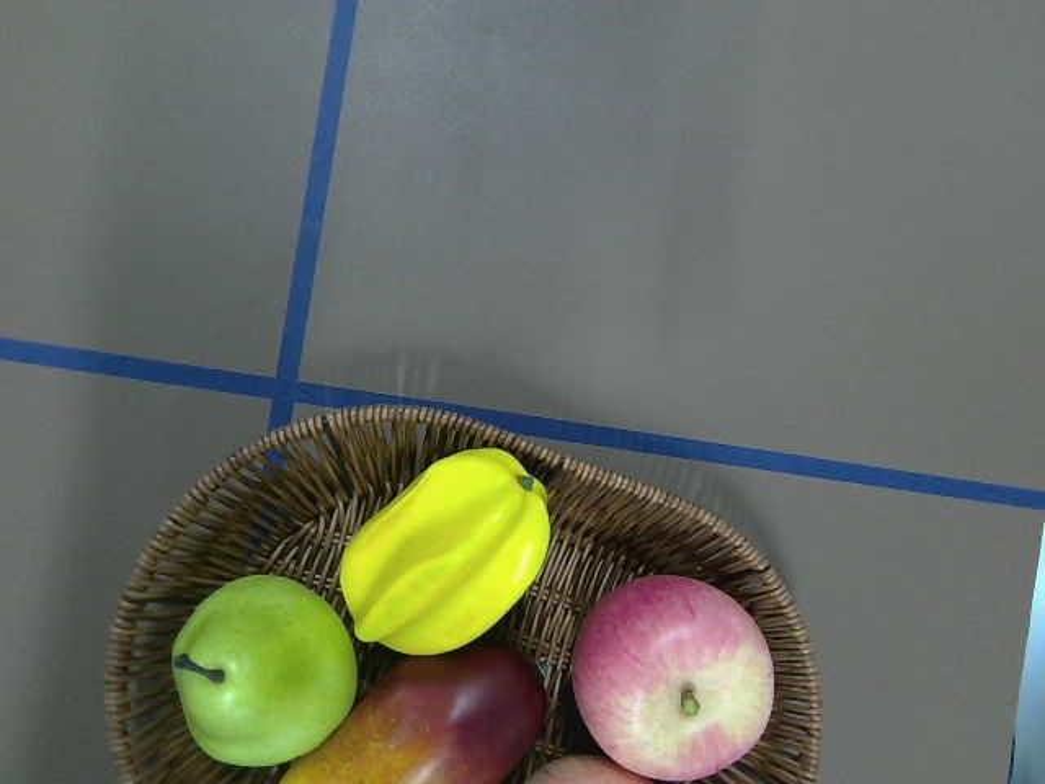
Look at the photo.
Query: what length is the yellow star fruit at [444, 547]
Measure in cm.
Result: 9.1 cm.
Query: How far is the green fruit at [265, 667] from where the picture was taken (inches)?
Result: 11.3 in.
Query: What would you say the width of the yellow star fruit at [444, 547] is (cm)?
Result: 6.3 cm.
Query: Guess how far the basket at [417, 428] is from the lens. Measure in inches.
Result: 12.8 in.
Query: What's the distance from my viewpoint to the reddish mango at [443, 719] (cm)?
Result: 30.3 cm.
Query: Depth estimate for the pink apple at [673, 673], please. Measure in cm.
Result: 29.1 cm.
